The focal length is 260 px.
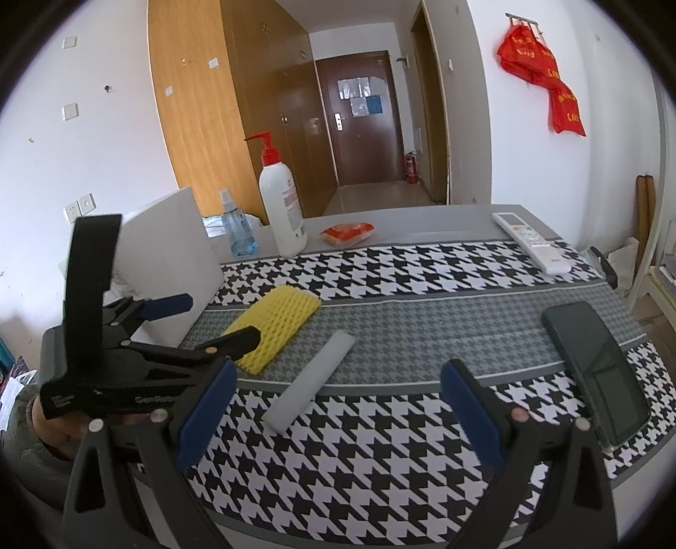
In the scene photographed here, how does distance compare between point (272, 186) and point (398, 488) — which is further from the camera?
point (272, 186)

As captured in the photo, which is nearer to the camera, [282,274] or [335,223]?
[282,274]

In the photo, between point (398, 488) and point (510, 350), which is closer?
point (398, 488)

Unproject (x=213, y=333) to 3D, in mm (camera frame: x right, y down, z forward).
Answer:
(-150, 56, 284)

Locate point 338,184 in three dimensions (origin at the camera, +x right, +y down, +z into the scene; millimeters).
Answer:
(1, -1556, 3701)

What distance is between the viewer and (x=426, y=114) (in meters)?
2.084

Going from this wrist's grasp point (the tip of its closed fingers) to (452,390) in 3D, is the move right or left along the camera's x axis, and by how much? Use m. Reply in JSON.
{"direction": "right", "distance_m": 0.046}

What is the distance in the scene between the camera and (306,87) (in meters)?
2.275

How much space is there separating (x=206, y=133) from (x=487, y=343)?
5.381ft

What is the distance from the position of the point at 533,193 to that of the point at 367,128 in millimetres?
2832

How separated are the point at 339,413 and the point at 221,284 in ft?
0.903

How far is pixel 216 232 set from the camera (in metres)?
1.324

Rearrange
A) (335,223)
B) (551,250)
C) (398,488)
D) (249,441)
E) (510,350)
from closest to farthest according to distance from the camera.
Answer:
(398,488) → (249,441) → (510,350) → (551,250) → (335,223)

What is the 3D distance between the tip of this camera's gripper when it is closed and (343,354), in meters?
0.094

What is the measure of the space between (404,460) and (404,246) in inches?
11.54

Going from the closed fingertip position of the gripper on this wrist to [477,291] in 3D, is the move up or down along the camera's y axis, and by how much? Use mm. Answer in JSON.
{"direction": "up", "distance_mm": 32}

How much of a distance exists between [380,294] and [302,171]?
2.181 meters

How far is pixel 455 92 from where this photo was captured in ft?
3.875

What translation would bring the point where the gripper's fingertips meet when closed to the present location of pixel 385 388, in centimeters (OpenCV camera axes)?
(3.6, 4.4, 6.4)

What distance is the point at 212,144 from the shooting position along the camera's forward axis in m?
1.222

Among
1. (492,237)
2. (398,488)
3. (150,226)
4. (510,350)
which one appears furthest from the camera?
(492,237)

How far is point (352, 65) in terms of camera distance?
2.605 m

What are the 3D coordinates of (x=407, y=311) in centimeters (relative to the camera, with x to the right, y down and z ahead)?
(7.1, 2.5, 26.0)

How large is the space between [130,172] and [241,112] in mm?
713

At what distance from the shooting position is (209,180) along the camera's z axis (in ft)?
4.472

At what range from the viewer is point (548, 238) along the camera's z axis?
0.326 meters

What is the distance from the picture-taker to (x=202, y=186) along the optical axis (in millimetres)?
1391
